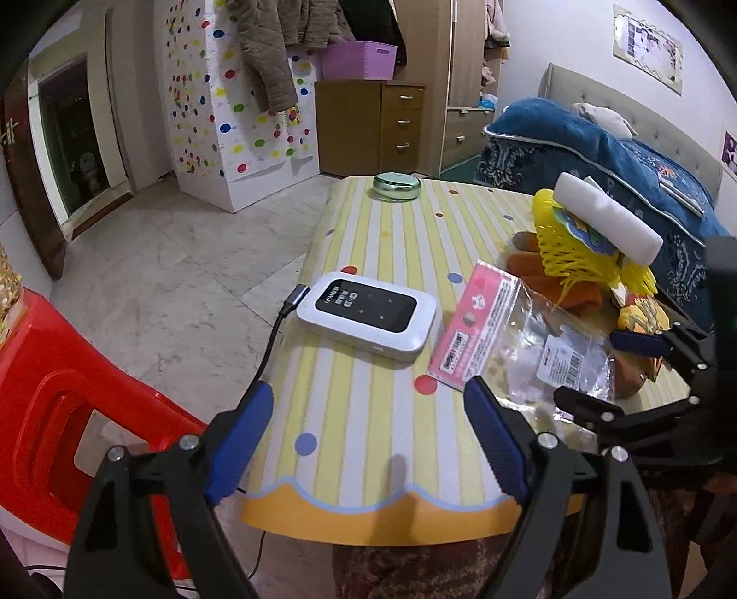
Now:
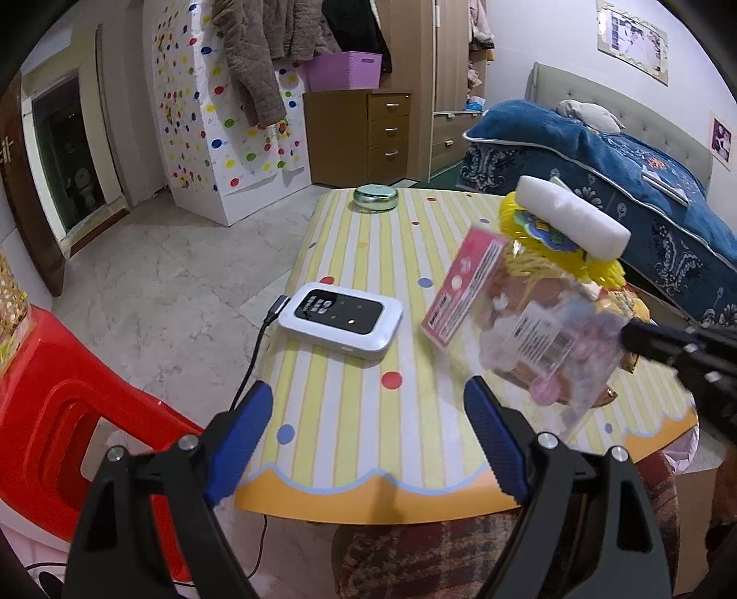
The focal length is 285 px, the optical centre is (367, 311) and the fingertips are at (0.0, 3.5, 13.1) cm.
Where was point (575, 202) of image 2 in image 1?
[614, 204]
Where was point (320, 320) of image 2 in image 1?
[345, 314]
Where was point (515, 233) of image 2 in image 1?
[553, 232]
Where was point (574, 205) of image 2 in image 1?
[615, 208]
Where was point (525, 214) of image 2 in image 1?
[564, 213]
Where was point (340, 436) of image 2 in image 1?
[370, 447]
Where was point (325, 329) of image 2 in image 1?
[351, 324]
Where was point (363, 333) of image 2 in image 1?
[396, 331]
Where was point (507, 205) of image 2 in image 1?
[542, 202]
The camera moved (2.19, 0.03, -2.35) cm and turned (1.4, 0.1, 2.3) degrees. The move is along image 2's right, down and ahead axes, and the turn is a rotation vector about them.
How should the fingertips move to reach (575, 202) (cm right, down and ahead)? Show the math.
Match in image 1: (614, 204)
Lens distortion: too large to triangulate
Depth ≈ 16.9 cm
Right of the camera ≈ 16.5 cm
Down from the camera ≈ -8.7 cm
From the fingertips = (right, down, depth) − fingertips = (16.5, -8.7, 16.9) − (0.0, 3.5, 13.1) = (16.5, -12.2, 3.8) cm
Is that point where the fingertips would close? no
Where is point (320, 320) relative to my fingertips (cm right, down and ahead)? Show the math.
Match in image 1: (345, 314)
Lens distortion: small
Without the rotation = (345, 314) rotated by (-1.4, -0.1, -2.3) degrees = (345, 322)
Shift in x = 345 − 320 = 25 px
Pixels from centre = 345 − 367 = -22 px
Depth = (focal length × move right − pixels from centre × move ahead) ÷ shift = (285 × 2.19 − (-22) × (-2.35)) ÷ 25 = (624.15 − 51.7) ÷ 25 = 572.45 ÷ 25 = 22.9 cm
Right of the camera = (x − centre x) × depth ÷ focal length = (320 − 367) × 22.9 ÷ 285 = -3.8 cm
Down from the camera = (y − centre y) × depth ÷ focal length = (320 − 311) × 22.9 ÷ 285 = 0.7 cm
From the fingertips = (right, down, depth) − fingertips = (-3.8, 0.7, 22.9) − (0.0, 3.5, 13.1) = (-3.8, -2.8, 9.8) cm
Is that point where the fingertips would close? no
